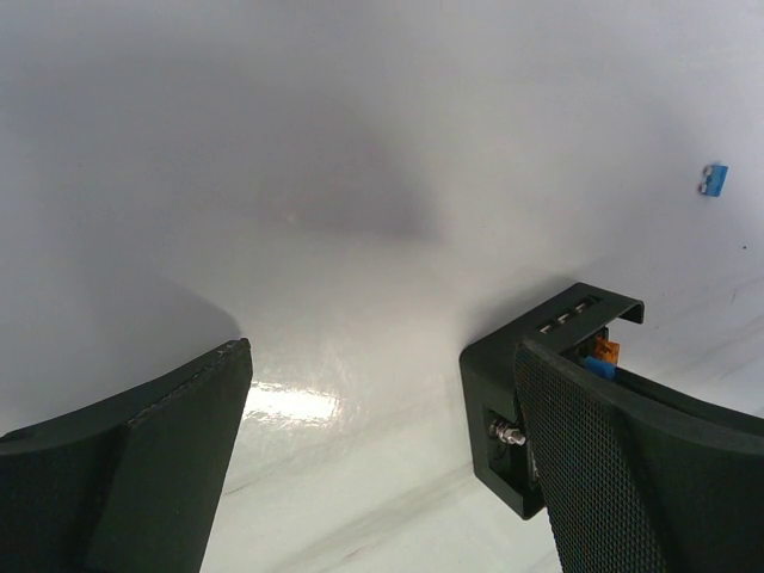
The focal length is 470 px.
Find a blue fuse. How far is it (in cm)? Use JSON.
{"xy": [714, 173], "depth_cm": 27.8}
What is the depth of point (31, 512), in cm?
6.0
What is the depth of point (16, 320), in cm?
11.8
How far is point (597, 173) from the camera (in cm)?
22.2
